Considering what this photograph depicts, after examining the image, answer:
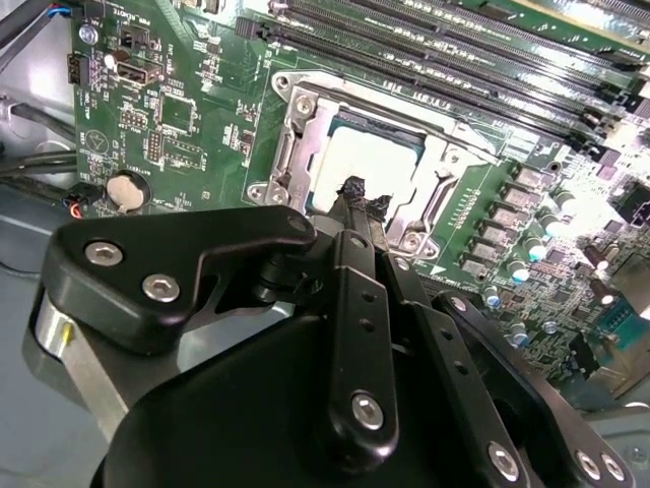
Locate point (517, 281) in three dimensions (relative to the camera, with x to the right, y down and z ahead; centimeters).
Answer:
(9.8, 2.0, 20.2)

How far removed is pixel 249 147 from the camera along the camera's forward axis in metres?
0.19

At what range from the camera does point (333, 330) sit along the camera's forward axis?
0.08 m

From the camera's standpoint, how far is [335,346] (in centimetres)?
7.2

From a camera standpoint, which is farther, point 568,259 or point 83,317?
point 568,259

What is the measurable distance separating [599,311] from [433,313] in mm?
168

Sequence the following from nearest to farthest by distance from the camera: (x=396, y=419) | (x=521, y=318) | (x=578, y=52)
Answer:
(x=396, y=419)
(x=578, y=52)
(x=521, y=318)

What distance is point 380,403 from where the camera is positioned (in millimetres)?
65

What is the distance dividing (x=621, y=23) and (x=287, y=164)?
0.455 ft

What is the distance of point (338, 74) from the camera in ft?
0.55

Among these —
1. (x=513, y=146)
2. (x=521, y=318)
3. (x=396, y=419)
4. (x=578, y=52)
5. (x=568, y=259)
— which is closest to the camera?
(x=396, y=419)

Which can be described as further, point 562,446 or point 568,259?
point 568,259

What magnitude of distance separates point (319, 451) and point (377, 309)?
0.116 feet

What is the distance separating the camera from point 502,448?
0.07m

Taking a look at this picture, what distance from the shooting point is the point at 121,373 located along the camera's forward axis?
6.6 cm

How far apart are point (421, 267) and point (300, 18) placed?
0.13 metres

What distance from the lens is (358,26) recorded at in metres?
0.16

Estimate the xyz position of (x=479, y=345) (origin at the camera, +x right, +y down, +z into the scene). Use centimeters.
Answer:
(4.1, 2.7, 10.5)

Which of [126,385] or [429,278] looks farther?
[429,278]

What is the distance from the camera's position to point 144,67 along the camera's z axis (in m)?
0.17

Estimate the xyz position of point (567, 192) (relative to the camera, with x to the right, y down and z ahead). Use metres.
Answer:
(0.111, -0.022, 0.182)

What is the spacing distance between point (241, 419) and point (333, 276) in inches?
1.83

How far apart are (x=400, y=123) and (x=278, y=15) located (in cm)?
6.5
